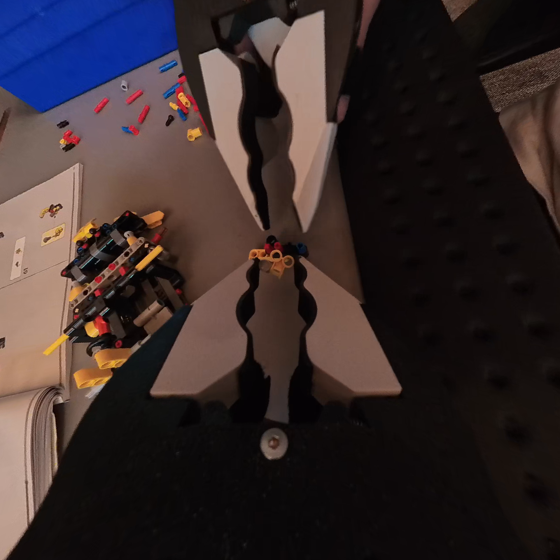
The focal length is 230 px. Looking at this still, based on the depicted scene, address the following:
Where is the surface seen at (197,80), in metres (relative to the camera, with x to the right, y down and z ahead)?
(-0.047, -0.113, 0.134)

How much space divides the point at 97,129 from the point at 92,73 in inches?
3.28

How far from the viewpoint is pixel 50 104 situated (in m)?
0.347

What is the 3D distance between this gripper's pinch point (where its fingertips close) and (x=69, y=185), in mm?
305

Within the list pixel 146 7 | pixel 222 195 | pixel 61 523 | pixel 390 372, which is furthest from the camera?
pixel 146 7

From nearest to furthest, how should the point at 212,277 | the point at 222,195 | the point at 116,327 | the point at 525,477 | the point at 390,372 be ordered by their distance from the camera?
the point at 390,372, the point at 525,477, the point at 116,327, the point at 212,277, the point at 222,195

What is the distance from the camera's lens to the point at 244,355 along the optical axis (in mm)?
73

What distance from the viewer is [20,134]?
14.21 inches

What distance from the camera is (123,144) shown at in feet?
0.921

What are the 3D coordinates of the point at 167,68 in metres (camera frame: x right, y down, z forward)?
(-0.141, -0.264, 0.293)

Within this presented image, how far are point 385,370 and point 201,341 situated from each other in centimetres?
5.8

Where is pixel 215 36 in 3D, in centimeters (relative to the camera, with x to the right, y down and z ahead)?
(-3.3, -12.5, 12.1)

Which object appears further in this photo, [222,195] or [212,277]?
[222,195]

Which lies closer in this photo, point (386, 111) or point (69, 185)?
point (386, 111)

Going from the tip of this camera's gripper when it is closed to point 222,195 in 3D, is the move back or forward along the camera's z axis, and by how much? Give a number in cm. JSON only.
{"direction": "forward", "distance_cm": 6.5}

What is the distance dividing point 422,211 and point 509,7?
0.235 metres

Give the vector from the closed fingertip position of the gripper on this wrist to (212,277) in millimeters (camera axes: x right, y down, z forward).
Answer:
(-57, 12, 45)

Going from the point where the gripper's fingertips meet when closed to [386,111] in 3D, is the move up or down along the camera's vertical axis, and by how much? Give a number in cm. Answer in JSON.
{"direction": "up", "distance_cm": 10.7}

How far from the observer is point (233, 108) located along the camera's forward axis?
0.437 feet

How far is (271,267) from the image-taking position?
0.466ft

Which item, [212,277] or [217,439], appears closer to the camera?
[217,439]

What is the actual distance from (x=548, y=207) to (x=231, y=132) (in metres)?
0.237

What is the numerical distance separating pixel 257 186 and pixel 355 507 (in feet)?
0.515

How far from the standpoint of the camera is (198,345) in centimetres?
7.7

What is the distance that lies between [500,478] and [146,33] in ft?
1.622

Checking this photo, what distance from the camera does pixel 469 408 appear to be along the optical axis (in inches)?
4.45

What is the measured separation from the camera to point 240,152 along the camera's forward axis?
0.471ft
